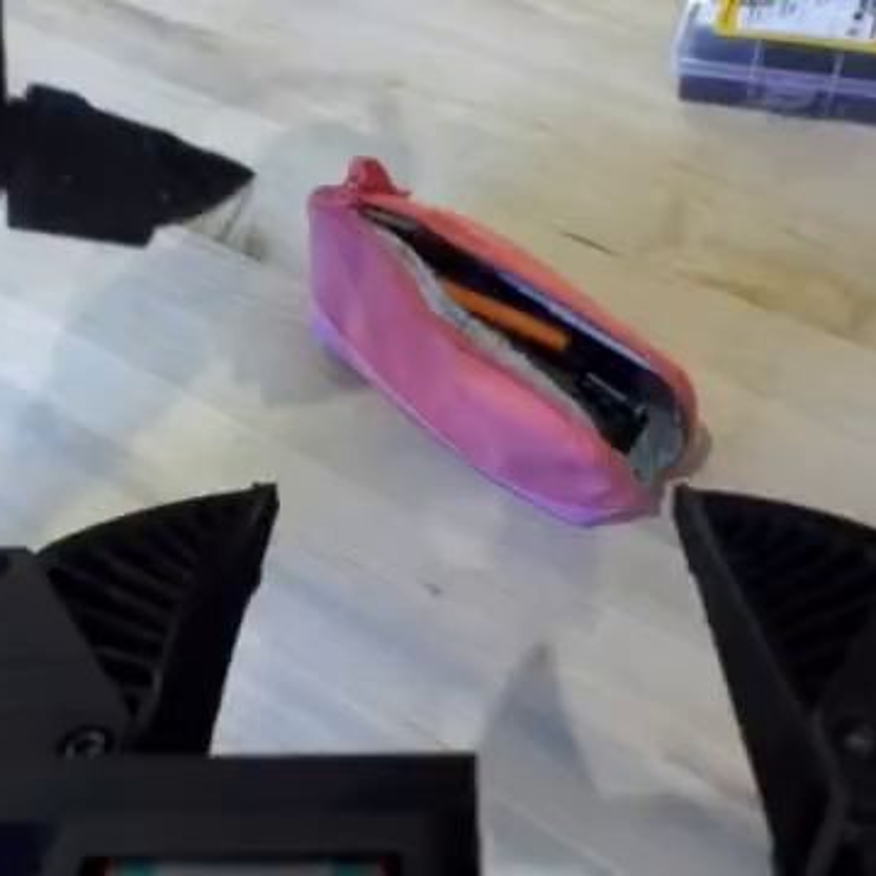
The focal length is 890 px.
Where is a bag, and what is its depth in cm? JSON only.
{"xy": [521, 375], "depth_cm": 40.3}
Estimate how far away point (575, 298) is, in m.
0.396
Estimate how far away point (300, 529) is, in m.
0.483
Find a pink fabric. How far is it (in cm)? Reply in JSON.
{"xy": [500, 424], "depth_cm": 42.1}
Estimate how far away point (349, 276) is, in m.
0.447
